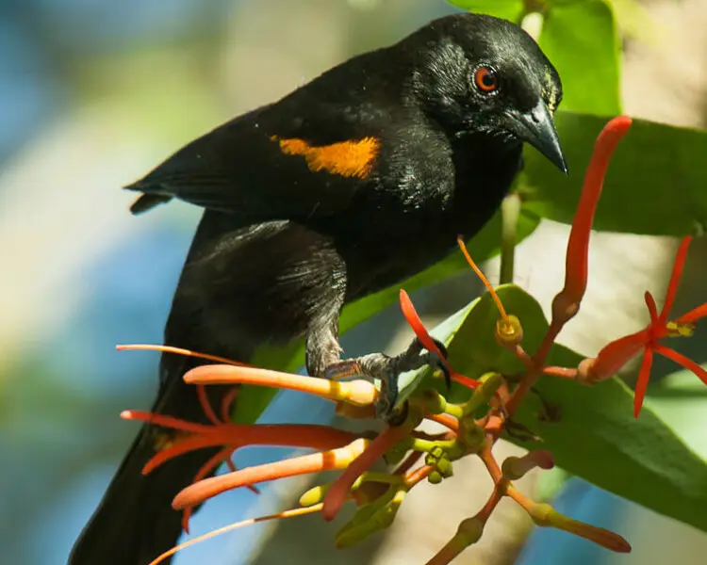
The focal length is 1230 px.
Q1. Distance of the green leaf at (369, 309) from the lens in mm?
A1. roughly 265 millimetres

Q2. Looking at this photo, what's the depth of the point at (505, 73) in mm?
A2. roughly 236 millimetres

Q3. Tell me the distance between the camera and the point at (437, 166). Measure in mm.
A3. roughly 244 millimetres

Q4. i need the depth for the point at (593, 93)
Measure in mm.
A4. roughly 254 millimetres

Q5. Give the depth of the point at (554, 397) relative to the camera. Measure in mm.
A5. roughly 204 millimetres

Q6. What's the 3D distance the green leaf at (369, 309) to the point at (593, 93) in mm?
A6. roughly 66 millimetres

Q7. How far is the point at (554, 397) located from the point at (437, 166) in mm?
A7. roughly 60 millimetres

